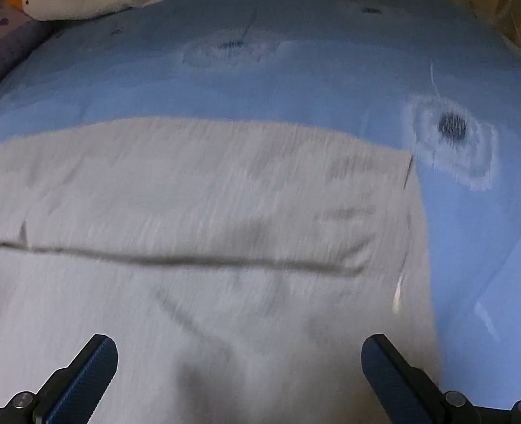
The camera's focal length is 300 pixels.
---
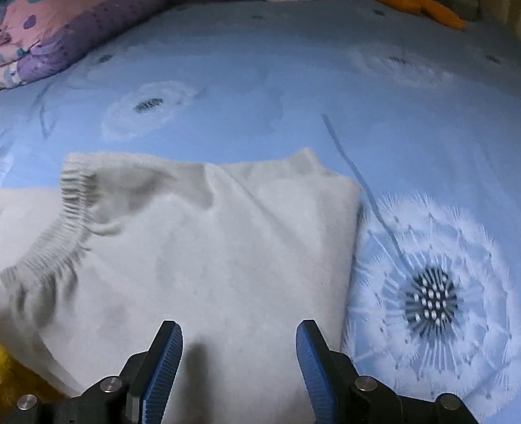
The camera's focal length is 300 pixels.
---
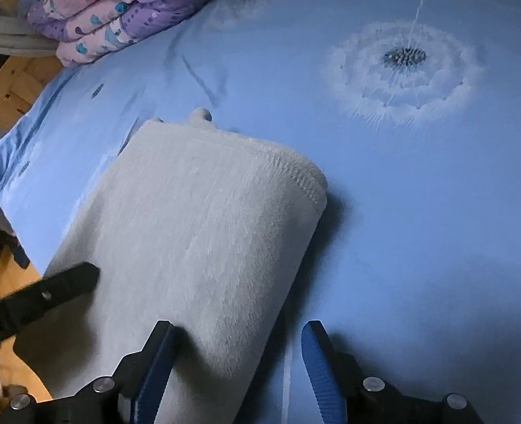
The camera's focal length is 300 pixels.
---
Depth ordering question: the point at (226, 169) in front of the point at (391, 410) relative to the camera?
No.
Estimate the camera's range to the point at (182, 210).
14.2 cm.
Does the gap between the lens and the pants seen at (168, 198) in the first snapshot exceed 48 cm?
No.
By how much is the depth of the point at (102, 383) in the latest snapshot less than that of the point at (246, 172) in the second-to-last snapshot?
14.2 cm.
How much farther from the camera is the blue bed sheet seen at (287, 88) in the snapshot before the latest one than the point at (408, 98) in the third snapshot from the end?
6.2 cm.
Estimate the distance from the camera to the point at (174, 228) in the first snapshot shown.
21.0 cm.
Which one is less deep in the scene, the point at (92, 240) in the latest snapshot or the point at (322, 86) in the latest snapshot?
The point at (92, 240) in the latest snapshot.
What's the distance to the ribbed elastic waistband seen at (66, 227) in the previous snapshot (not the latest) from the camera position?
16.9 cm.
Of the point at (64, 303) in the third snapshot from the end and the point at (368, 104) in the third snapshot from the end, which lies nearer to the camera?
The point at (64, 303) in the third snapshot from the end.
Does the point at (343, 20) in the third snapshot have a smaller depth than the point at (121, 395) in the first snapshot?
No.
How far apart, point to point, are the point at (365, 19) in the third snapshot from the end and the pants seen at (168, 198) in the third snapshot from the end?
51.3 cm.
